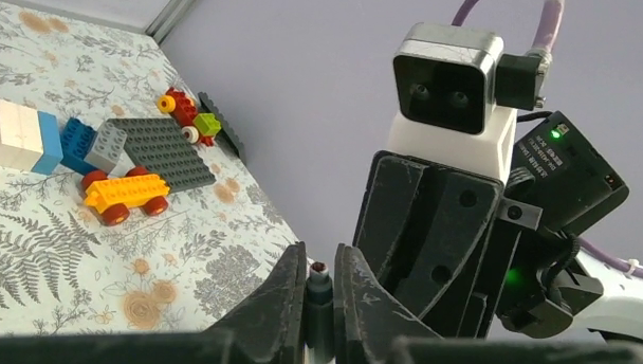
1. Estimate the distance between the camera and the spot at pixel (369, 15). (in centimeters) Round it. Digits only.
78
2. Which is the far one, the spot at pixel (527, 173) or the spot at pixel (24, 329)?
spot at pixel (24, 329)
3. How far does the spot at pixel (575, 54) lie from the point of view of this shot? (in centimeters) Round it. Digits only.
67
